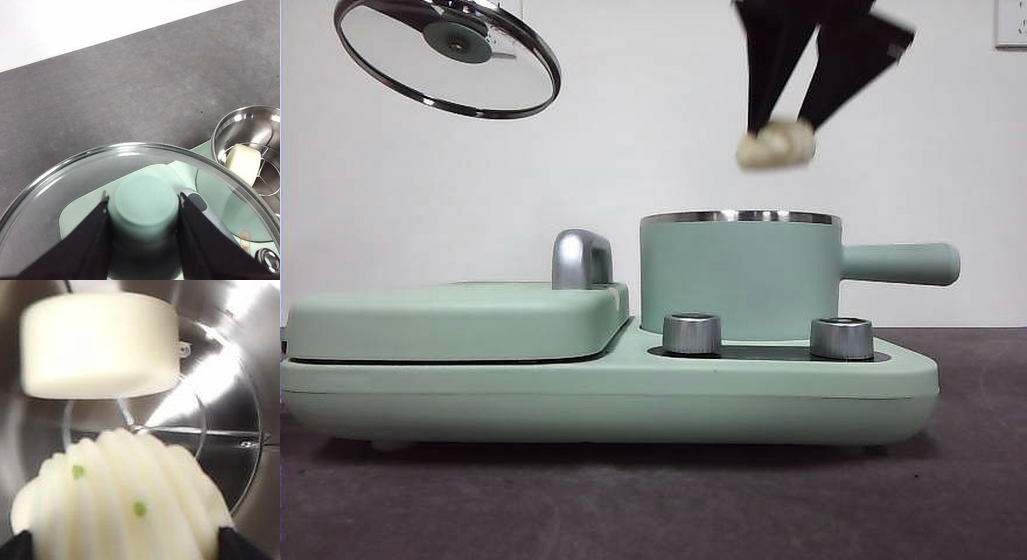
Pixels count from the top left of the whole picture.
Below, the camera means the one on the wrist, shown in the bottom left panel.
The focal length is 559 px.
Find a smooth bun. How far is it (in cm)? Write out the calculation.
Location: (97, 345)
Edges: (102, 293), (105, 400)
Size in pixels = sqrt((105 - 102)^2 + (400 - 293)^2) = 107 px
Real size: about 4.0 cm
Distance from the camera = focal length * real size / size in pixels = 559 * 4.0 / 107 = 20.9 cm
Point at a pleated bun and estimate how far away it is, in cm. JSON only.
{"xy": [123, 553], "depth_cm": 11.1}
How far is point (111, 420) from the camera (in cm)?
23.7
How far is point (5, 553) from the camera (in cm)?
10.8
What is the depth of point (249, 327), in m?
0.215
